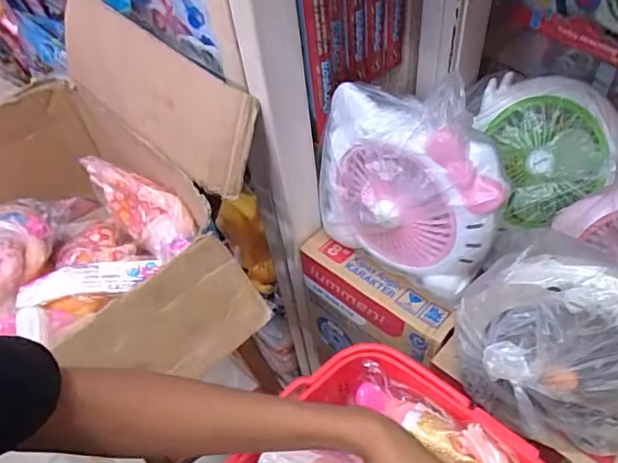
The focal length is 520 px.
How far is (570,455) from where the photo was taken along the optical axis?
565 mm

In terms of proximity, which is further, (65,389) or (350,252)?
(350,252)

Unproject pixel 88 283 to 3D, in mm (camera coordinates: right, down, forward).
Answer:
(-282, 74, 748)

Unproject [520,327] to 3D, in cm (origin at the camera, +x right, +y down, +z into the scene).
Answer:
(21.9, 9.9, 50.1)

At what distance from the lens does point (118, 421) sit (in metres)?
0.39

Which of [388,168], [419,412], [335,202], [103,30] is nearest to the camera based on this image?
[419,412]

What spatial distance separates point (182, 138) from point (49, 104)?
0.29 meters

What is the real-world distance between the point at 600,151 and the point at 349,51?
0.38 m

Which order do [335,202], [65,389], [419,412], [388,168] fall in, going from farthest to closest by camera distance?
1. [335,202]
2. [388,168]
3. [419,412]
4. [65,389]

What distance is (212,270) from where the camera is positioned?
692 millimetres

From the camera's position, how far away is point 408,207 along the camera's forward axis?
655 millimetres

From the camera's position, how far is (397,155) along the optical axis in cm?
61.7

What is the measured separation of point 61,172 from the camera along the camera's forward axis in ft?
3.03

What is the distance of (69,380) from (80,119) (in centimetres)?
62.7

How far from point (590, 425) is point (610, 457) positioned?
0.223 ft

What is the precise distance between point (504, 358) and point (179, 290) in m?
0.38

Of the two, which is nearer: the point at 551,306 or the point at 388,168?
the point at 551,306

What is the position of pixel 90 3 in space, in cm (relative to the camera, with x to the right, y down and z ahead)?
(-28.7, -30.6, 83.1)

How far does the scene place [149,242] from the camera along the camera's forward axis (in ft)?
2.70

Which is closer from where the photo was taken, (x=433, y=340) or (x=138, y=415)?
(x=138, y=415)

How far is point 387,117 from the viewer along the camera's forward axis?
0.64 m

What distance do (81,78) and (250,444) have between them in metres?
0.67

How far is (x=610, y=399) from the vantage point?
47.9 centimetres
